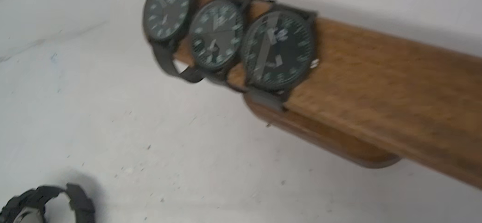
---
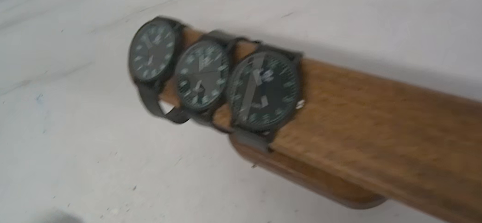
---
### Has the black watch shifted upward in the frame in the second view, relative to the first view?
no

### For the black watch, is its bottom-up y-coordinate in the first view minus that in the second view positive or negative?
positive

